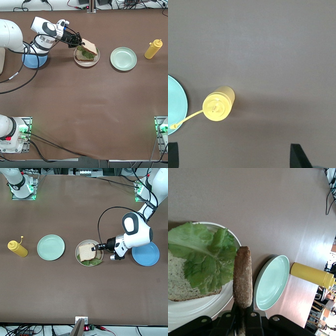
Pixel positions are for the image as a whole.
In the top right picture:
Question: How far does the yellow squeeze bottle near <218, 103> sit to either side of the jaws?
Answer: left by 5.1 centimeters

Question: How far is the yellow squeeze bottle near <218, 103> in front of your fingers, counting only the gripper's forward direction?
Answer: 24.9 centimeters

